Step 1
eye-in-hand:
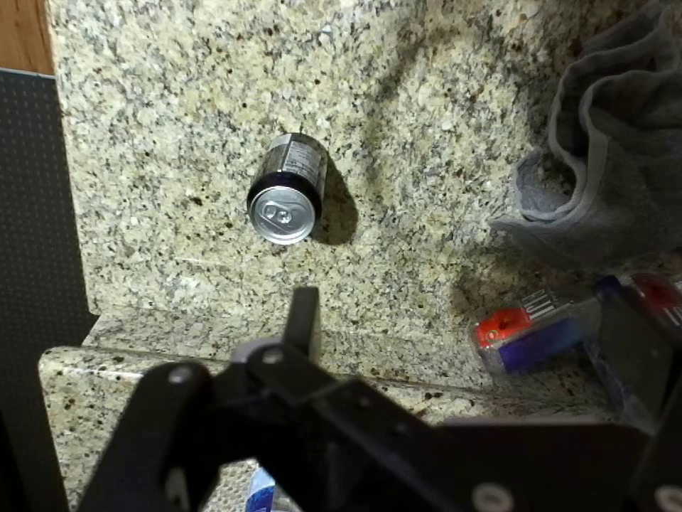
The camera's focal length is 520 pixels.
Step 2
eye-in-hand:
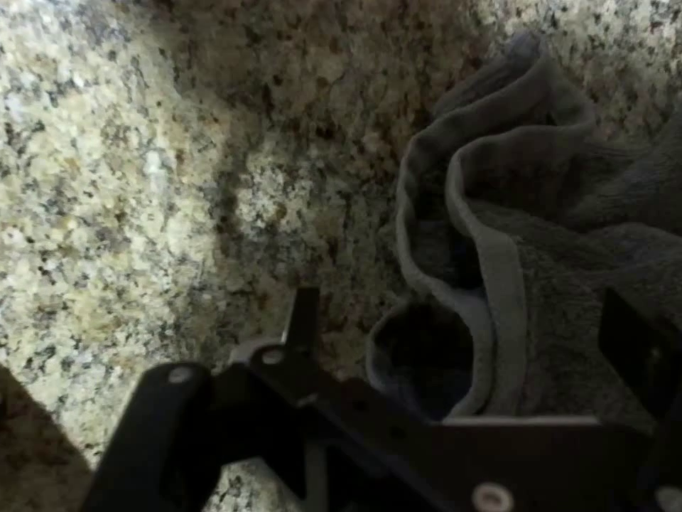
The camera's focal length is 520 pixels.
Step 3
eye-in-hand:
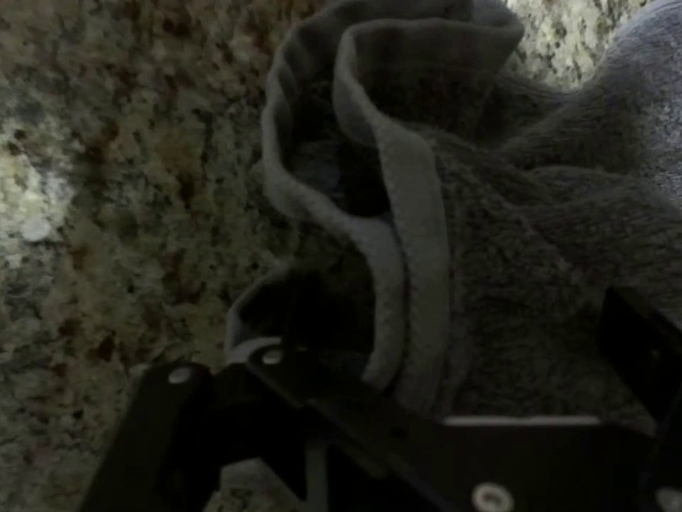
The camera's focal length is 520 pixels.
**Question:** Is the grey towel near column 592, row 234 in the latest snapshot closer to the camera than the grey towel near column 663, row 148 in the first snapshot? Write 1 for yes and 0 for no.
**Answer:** 1

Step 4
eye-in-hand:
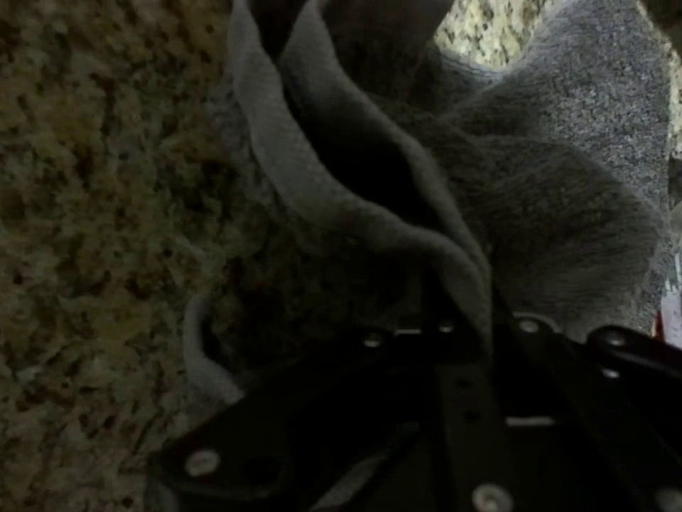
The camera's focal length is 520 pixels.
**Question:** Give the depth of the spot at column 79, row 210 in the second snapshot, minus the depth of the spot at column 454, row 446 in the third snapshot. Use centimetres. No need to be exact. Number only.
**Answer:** 19

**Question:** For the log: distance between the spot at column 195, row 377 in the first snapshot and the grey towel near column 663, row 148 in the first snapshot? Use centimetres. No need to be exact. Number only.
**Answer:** 48

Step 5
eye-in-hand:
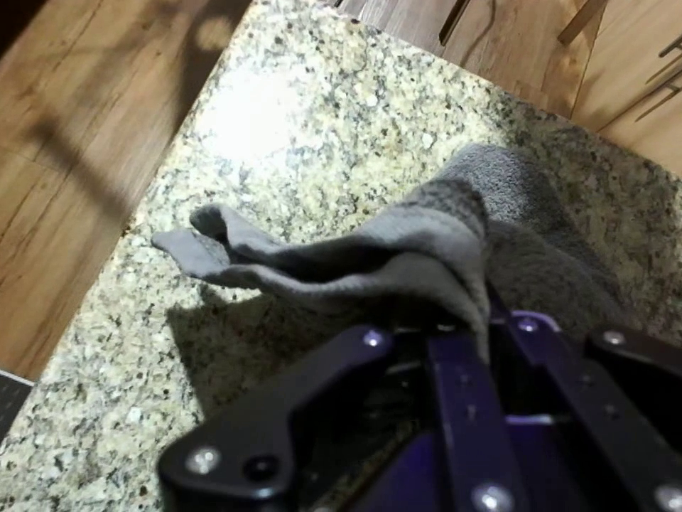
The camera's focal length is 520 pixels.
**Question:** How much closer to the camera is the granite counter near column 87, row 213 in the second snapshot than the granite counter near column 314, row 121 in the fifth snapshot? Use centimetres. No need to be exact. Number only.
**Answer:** 14

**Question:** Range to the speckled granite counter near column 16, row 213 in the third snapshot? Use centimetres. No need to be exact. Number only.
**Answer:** 20

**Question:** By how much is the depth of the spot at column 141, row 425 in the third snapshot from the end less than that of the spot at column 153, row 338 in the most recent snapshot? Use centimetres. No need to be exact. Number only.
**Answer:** 26

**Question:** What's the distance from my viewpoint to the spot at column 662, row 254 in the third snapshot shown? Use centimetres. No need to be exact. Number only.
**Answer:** 17

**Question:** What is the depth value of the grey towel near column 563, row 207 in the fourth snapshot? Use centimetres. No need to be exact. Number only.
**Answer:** 18

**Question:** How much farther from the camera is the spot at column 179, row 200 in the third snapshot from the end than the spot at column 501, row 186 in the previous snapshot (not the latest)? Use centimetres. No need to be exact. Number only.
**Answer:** 4

